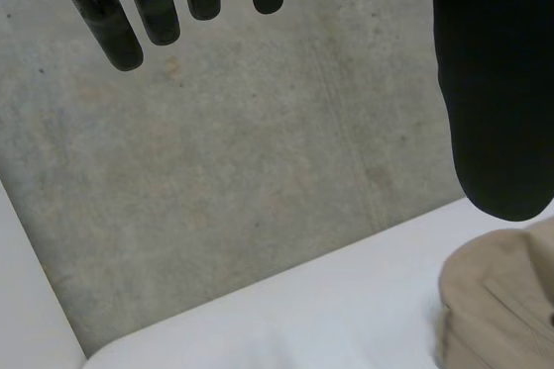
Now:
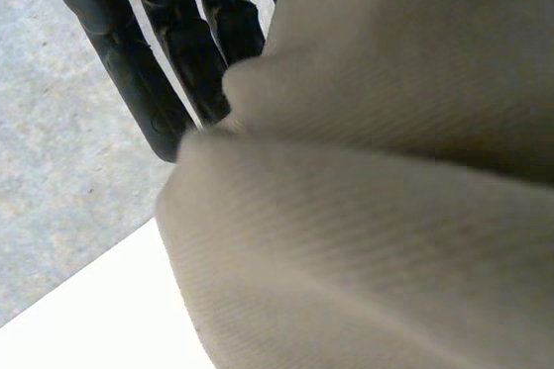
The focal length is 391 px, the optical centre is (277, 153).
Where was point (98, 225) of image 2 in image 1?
[255, 256]
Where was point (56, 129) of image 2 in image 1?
[245, 167]
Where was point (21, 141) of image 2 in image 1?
[217, 171]
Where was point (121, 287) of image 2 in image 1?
[264, 320]
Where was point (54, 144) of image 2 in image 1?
[239, 179]
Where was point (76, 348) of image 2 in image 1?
[218, 363]
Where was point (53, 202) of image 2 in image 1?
[226, 227]
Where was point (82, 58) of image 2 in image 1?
[279, 112]
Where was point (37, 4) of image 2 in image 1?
[256, 64]
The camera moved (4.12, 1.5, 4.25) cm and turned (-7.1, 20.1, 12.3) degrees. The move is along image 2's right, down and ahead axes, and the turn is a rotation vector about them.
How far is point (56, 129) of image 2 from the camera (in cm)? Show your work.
Same point in image 1: (245, 167)
Lens distortion: small
With the camera's turn undone = (245, 167) rotated by (7.1, -20.1, -12.3) degrees = (96, 140)
Disparity in x = 96 - 56 = 40 px
Pixels from centre = 96 - 277 = -181 px
Depth = (focal length · move right - pixels from centre · move ahead) / disparity = (391 · 4.12 - (-181) · 4.25) / 40 = (1610.92 - (-769.25)) / 40 = 2380.17 / 40 = 59.5 cm
